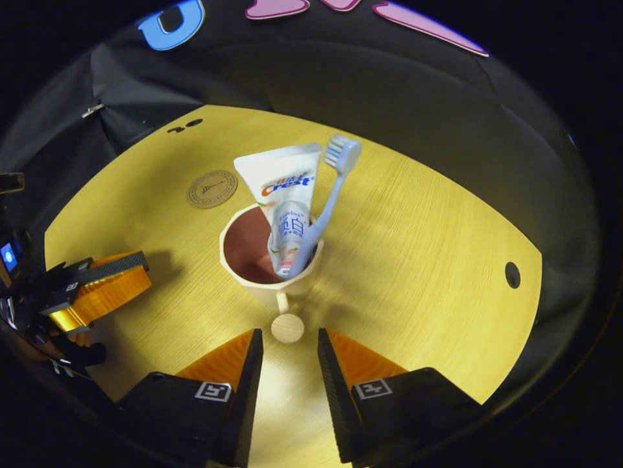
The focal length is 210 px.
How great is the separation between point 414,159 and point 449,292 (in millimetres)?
283

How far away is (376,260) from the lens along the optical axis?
0.242 metres

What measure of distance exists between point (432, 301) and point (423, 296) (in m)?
0.016

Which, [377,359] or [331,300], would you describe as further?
[331,300]

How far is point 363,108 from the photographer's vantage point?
1.006ft

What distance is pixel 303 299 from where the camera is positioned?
21.4cm

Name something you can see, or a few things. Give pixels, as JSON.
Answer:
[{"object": "cream cup", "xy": [267, 260]}, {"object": "toothbrush", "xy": [328, 201]}, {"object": "toothpaste tube", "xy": [285, 195]}]

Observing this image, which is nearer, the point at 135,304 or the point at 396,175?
the point at 135,304

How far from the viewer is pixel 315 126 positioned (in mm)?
411

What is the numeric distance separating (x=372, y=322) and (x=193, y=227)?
10.73 inches

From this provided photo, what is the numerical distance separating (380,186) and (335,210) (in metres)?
0.097

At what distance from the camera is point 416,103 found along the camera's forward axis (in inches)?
9.17

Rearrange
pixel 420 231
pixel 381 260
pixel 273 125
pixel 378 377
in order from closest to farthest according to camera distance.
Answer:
pixel 378 377
pixel 381 260
pixel 420 231
pixel 273 125

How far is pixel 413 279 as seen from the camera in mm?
228

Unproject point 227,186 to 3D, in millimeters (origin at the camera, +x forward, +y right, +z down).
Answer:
(311, -134, -89)

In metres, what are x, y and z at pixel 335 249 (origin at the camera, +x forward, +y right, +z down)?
(0.251, 0.029, 0.021)

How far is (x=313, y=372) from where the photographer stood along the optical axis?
16.7cm

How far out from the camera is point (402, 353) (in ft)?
0.581
